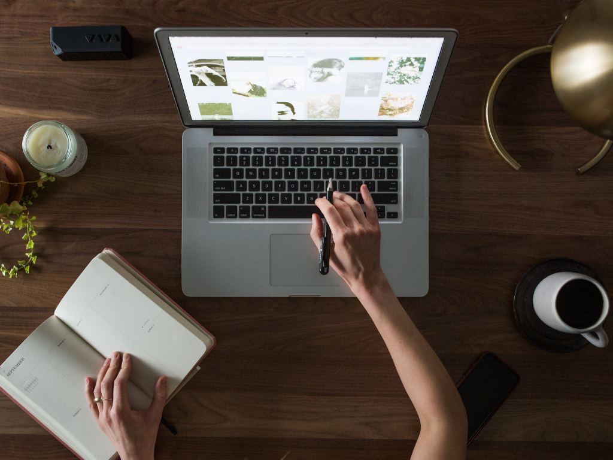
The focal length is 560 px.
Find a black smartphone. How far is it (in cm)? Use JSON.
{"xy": [485, 389], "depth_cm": 81.7}
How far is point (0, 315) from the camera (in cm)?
83.6
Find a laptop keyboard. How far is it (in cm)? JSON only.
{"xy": [301, 179], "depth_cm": 82.6}
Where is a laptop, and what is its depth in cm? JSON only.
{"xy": [297, 150], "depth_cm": 82.7}
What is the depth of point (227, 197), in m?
0.826
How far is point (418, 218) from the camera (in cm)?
82.8
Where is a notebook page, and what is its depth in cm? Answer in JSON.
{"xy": [130, 326], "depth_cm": 78.2}
